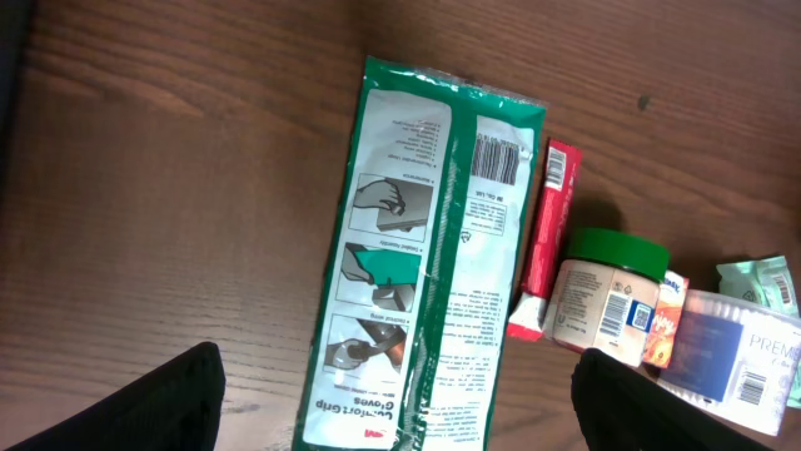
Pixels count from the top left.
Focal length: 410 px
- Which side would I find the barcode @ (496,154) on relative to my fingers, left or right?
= right
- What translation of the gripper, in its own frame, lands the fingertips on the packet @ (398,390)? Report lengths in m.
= left by 0.003, down by 0.144, forward by 0.123
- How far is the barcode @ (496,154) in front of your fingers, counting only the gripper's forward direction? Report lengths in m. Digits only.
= 0.216
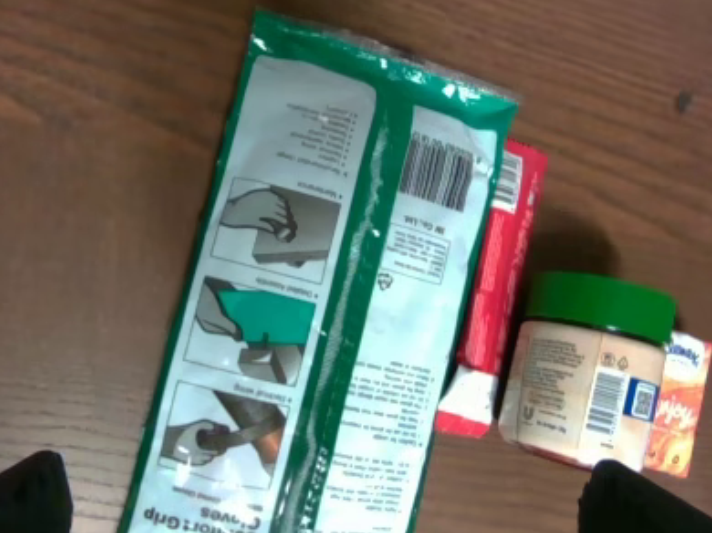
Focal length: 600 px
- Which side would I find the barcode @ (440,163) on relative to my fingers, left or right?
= right
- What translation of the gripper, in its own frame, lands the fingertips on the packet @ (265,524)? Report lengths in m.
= left by 0.029, down by 0.141, forward by 0.119
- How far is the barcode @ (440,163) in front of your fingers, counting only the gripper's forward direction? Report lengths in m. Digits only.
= 0.215
